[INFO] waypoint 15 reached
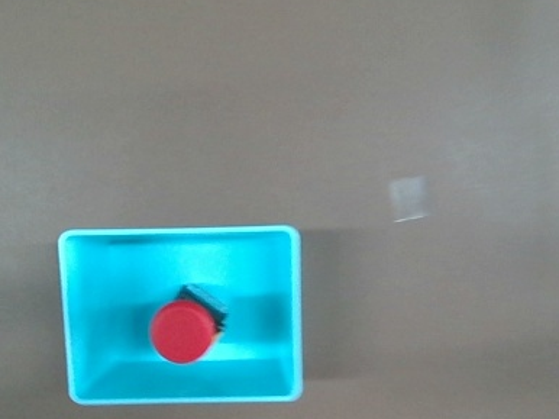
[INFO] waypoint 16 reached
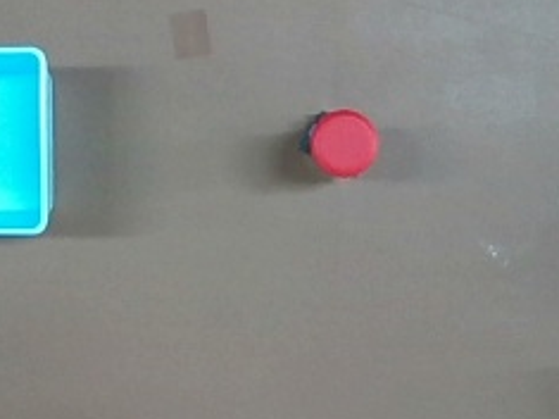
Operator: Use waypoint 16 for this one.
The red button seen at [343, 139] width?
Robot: 42 mm
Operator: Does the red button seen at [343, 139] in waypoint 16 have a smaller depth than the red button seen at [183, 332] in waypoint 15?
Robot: no
